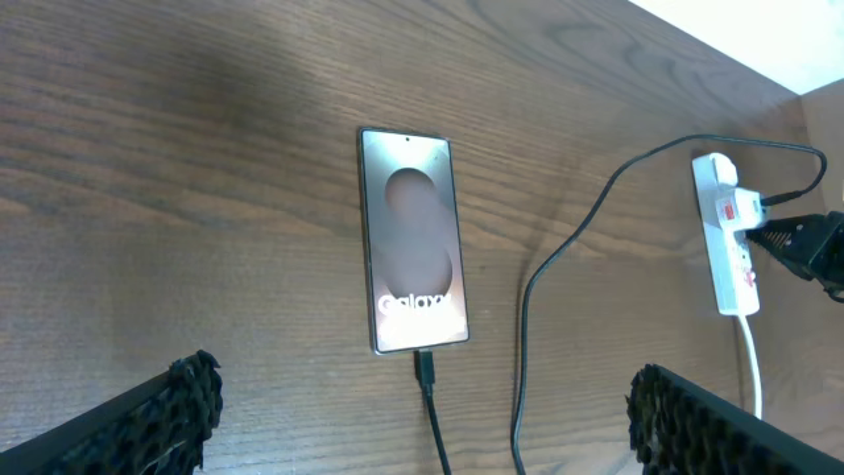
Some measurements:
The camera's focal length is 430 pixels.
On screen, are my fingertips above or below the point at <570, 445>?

above

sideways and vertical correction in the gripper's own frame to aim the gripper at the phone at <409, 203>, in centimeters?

left by 1.2 and down by 4.8

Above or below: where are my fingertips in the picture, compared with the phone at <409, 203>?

below

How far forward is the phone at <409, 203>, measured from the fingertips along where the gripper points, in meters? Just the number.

0.233

